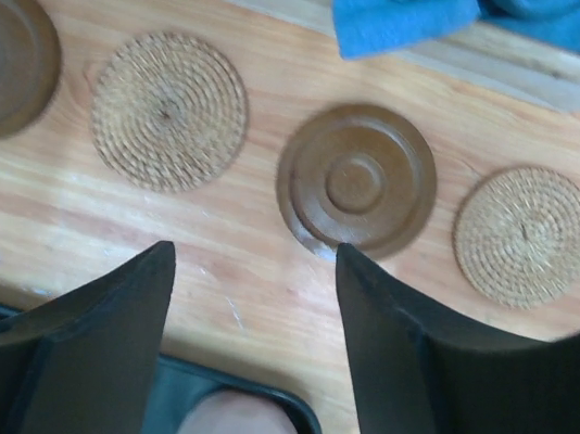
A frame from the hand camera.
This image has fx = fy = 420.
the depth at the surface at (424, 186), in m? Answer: 0.289
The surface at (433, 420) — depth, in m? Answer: 0.066
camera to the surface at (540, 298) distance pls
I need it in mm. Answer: 305
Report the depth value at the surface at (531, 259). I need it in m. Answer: 0.302
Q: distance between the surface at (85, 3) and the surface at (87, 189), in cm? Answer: 12.8
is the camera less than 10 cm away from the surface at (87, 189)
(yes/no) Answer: no
